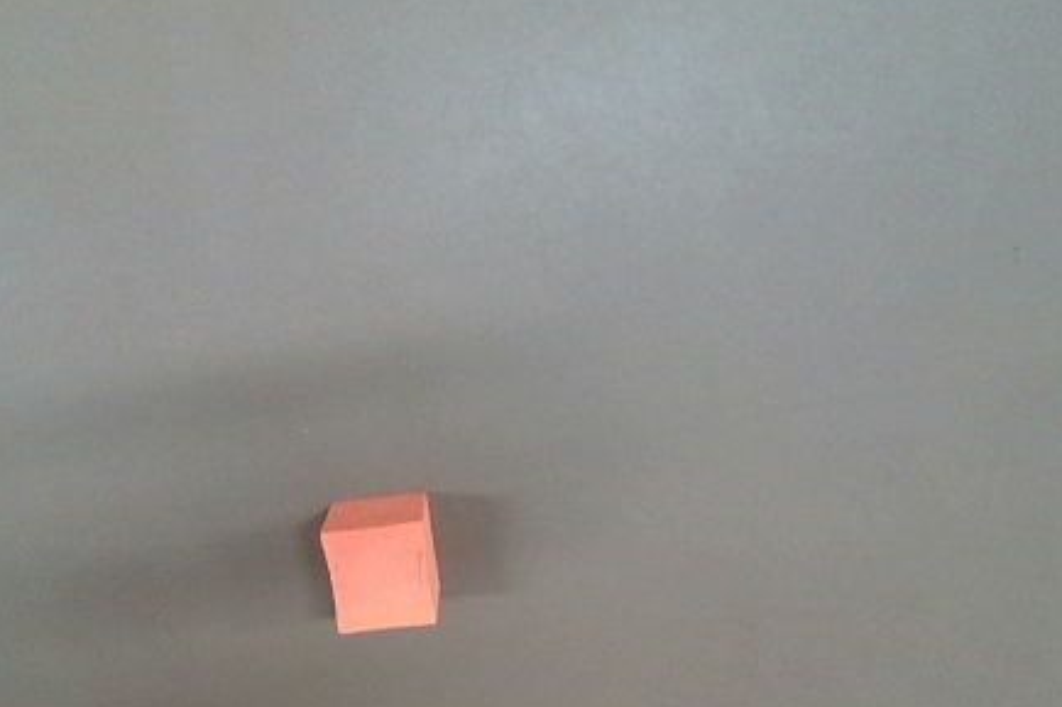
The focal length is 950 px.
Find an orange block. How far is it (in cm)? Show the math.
Position in the image: (378, 541)
Edges: (371, 500), (389, 628)
Span in pixels = sqrt((389 - 371)^2 + (628 - 500)^2) = 129 px
Actual span: about 7.7 cm
Distance = focal length * actual span / span in pixels = 950 * 7.7 / 129 = 56.7 cm
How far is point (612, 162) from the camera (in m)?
0.537
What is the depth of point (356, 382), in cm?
57.6
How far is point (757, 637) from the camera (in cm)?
60.8
